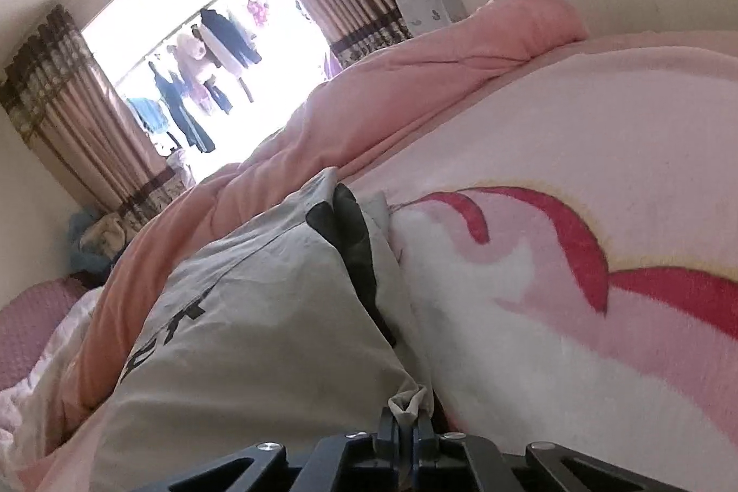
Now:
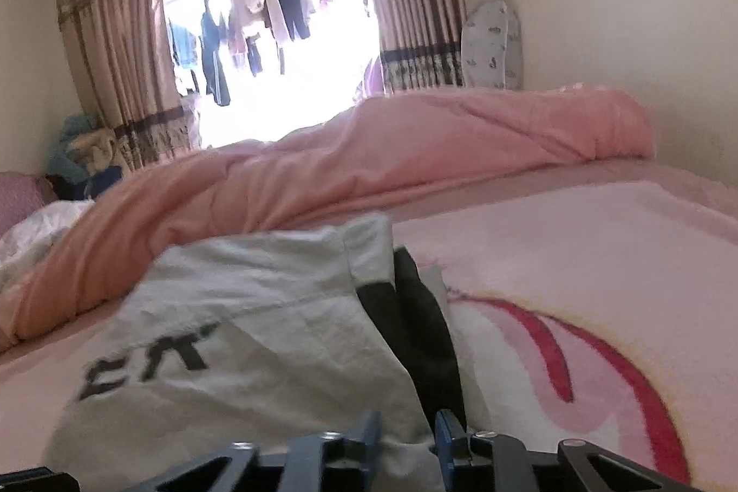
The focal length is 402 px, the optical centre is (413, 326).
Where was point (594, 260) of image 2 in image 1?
[516, 134]
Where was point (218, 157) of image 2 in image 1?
[205, 189]
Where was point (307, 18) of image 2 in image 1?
[251, 44]
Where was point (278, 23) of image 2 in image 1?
[227, 59]
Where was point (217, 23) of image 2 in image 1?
[171, 81]
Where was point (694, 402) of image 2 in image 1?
[607, 200]
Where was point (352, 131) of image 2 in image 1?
[309, 122]
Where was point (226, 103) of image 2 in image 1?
[211, 148]
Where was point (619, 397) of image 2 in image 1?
[529, 223]
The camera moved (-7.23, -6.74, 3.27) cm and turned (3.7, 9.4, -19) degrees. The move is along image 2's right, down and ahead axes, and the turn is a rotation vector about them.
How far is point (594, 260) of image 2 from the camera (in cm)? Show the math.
Match in image 1: (516, 134)
Lens distortion: too large to triangulate
Depth by eye ≈ 33.1 cm
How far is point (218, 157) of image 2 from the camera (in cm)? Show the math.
Match in image 1: (205, 189)
Lens distortion: too large to triangulate
Depth by eye ≈ 59.5 cm
